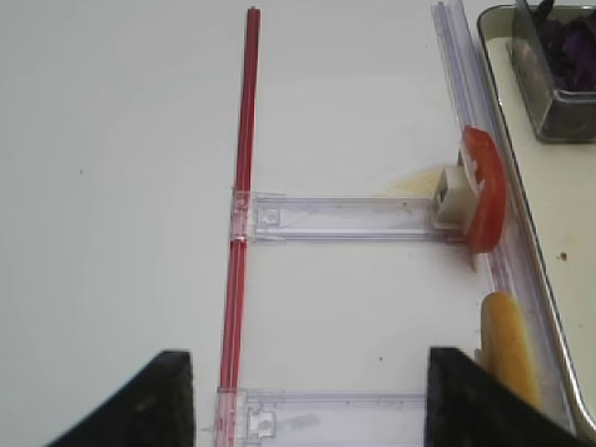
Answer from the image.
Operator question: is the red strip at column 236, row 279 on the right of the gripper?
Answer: No.
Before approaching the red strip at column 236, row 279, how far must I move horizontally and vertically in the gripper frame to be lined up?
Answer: Left: 4.2 cm, down: 8.2 cm.
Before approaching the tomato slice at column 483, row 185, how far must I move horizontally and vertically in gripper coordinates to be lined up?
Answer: Right: 10.1 cm, down: 2.2 cm.
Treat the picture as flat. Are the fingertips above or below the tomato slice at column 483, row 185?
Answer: Below.
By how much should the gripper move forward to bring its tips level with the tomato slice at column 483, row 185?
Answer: 23.1 cm.
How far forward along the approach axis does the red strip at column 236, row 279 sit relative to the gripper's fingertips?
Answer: 23.9 cm.
